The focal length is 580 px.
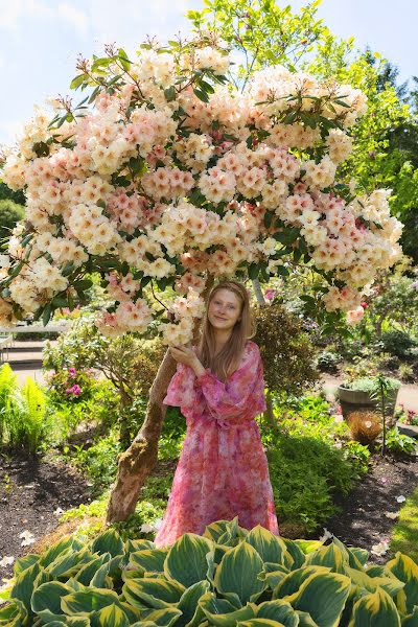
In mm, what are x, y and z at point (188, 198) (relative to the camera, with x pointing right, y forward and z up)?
(-98, 2783, 555)

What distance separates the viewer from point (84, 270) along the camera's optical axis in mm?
2738

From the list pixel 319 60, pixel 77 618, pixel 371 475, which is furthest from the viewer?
pixel 319 60

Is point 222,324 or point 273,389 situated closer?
point 222,324

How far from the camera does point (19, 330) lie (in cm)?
1231

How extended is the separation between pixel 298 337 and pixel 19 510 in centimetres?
277

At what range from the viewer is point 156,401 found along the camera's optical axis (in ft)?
12.0

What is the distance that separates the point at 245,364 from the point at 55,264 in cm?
106

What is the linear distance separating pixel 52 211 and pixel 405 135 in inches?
932

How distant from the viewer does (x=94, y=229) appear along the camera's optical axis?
2.45m

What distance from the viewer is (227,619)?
1.23 metres

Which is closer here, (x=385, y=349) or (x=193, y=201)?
(x=193, y=201)

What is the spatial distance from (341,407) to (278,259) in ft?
13.3

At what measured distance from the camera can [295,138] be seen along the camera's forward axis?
120 inches

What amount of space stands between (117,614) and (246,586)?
1.00 ft

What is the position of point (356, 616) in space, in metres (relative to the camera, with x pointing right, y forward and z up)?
(0.32, 1.25, -0.66)

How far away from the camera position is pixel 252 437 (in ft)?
10.1

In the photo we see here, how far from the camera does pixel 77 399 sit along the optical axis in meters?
6.88

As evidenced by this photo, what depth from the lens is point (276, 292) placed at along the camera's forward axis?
9.20 m

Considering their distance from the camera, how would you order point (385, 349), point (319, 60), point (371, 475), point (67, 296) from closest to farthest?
point (67, 296)
point (371, 475)
point (319, 60)
point (385, 349)

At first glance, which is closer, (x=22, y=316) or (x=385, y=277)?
(x=22, y=316)

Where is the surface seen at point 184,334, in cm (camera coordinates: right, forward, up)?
(-12, 274, -10)

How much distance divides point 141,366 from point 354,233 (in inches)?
128
